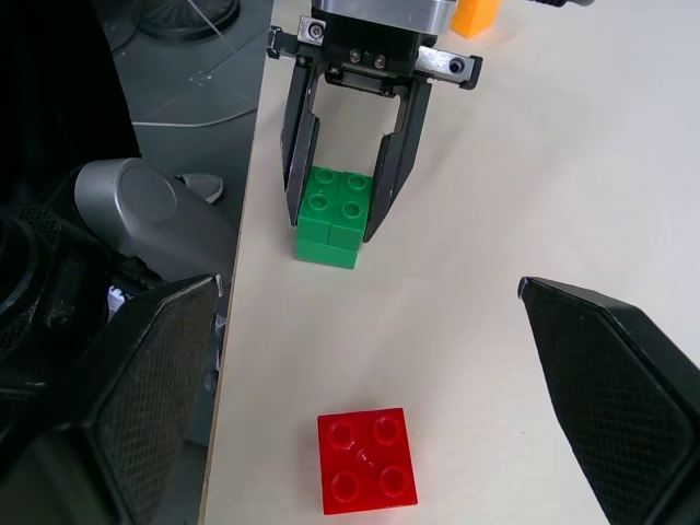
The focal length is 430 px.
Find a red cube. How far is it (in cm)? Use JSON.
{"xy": [366, 459], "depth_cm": 14.5}
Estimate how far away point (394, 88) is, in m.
0.200
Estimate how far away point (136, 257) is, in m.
0.382
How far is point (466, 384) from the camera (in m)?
0.208
